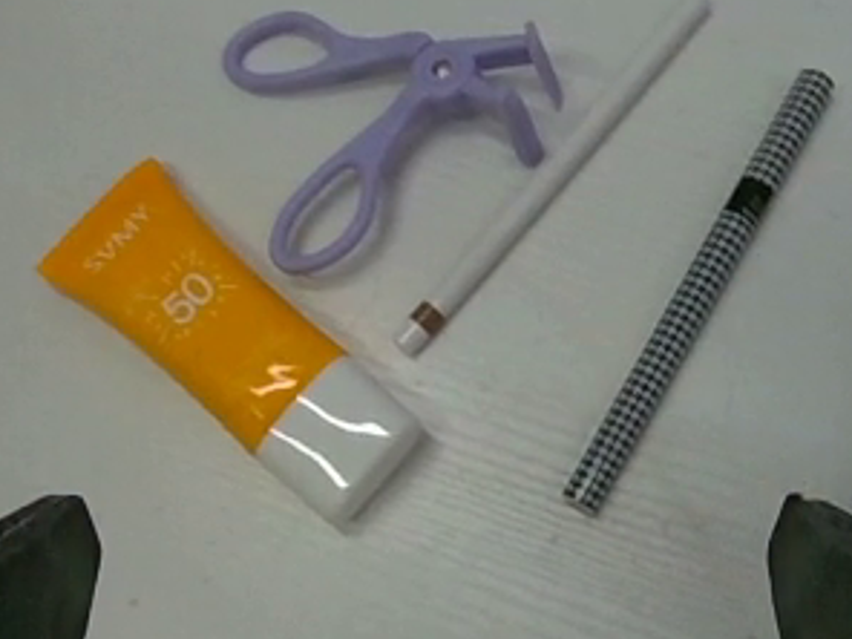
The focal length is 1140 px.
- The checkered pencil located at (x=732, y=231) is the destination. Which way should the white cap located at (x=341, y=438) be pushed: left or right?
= right
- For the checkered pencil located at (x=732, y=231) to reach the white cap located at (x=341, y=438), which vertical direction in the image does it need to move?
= down
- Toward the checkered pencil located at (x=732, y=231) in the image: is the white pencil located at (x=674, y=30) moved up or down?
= down
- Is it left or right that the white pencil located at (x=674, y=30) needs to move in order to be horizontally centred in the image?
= left
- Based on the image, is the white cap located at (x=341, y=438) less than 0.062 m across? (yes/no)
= yes
